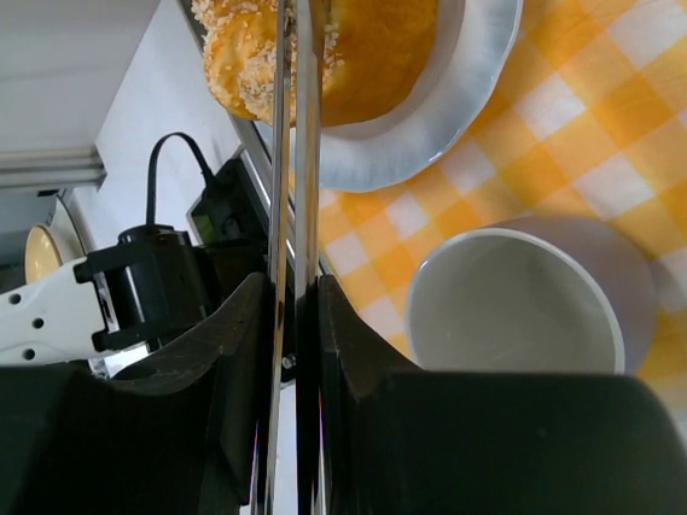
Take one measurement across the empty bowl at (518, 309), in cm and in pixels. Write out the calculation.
Real size ≈ 10.9 cm
Edges: (408, 292), (657, 296)
Size in the image = √((657 - 408)² + (296 - 292)²) = 249 px
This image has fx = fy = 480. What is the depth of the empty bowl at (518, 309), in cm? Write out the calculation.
Distance from the camera = focal length × real size / size in the image = 480 × 10.9 / 249 = 21.0 cm
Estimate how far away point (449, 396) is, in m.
0.032
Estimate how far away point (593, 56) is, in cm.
21.8
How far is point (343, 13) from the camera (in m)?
0.208
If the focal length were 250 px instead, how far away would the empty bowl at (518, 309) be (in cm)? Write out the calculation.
Distance from the camera = focal length × real size / size in the image = 250 × 10.9 / 249 = 10.9 cm
